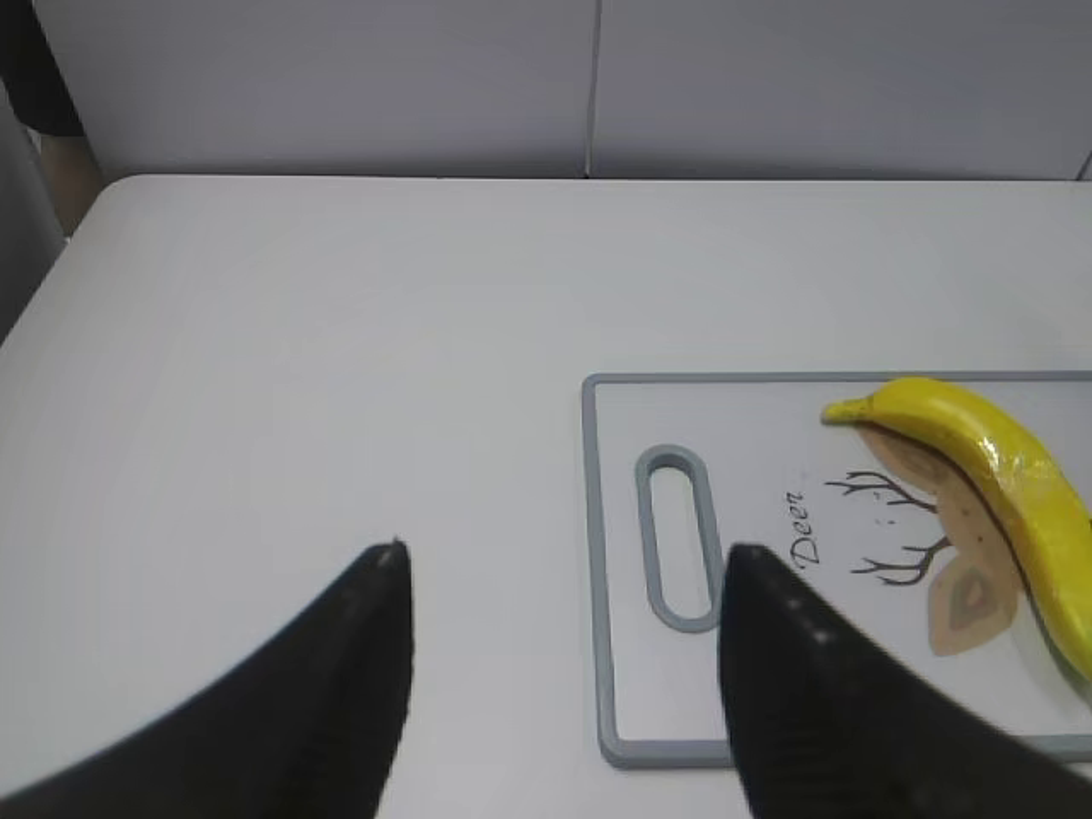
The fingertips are 0.27 meters off the table.
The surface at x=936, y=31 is 0.11 meters above the table.
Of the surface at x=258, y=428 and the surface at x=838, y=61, the surface at x=258, y=428 is lower.
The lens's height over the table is 0.38 meters.
